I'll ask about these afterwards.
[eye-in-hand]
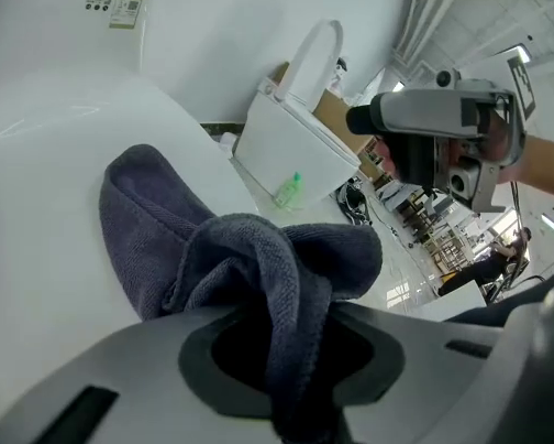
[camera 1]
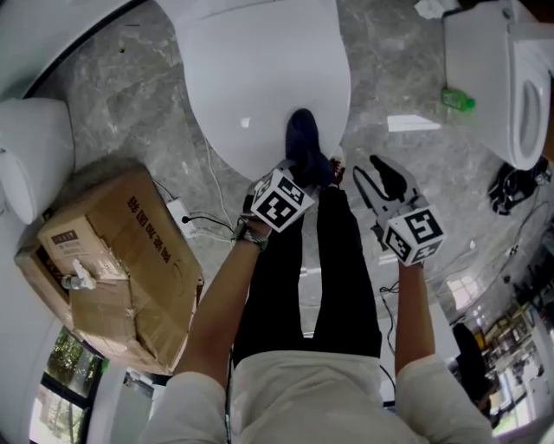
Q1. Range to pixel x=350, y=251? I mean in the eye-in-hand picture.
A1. 8.8 cm

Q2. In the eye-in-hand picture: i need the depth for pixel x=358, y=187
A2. 161.7 cm

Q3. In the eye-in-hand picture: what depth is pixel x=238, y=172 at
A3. 94.0 cm

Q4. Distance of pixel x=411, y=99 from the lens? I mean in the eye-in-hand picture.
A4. 7.0 cm

